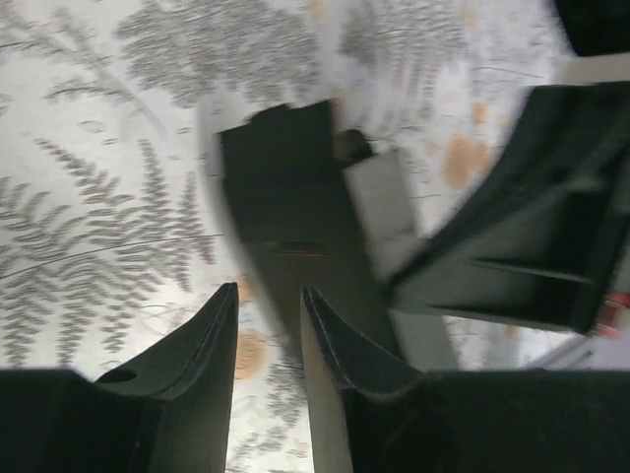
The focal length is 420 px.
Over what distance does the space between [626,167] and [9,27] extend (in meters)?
0.239

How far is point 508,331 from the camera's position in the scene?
48.6 cm

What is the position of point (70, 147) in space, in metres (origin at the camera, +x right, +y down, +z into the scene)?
(-0.103, -0.037, 0.169)

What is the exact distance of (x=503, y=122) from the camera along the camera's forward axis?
1.409 ft

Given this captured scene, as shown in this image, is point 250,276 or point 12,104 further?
point 250,276

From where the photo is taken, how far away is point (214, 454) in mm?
86

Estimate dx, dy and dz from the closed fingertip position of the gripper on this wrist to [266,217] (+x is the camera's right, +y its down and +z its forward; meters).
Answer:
(-0.007, -0.029, 0.046)

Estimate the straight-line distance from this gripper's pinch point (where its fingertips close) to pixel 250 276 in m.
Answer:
0.093

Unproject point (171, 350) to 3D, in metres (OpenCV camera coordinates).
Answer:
(-0.030, 0.024, 0.085)

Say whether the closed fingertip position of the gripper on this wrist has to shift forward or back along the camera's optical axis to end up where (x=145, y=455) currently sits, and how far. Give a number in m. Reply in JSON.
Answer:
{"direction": "back", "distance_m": 0.098}

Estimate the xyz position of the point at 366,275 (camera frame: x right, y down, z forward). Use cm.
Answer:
(2.0, 1.6, 17.2)

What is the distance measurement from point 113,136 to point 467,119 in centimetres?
30.4

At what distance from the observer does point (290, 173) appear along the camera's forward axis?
0.175m

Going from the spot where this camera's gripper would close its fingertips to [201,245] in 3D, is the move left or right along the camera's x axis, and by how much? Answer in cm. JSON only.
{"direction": "left", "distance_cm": 4.4}

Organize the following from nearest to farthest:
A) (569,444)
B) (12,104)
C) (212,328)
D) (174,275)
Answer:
(569,444) → (212,328) → (12,104) → (174,275)

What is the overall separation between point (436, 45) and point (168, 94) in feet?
0.763

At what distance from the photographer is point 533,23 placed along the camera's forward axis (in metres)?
0.451

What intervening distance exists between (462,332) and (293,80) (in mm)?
290

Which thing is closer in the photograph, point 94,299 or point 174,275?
point 94,299

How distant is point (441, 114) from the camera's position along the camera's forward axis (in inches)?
13.93

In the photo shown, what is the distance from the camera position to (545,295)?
18.8 centimetres

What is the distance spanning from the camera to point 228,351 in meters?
0.110

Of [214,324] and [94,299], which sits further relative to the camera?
[94,299]

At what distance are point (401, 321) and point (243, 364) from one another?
0.105 metres

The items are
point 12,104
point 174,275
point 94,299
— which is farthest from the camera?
point 174,275

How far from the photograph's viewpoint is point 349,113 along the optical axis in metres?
0.281

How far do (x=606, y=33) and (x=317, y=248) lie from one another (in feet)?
0.509
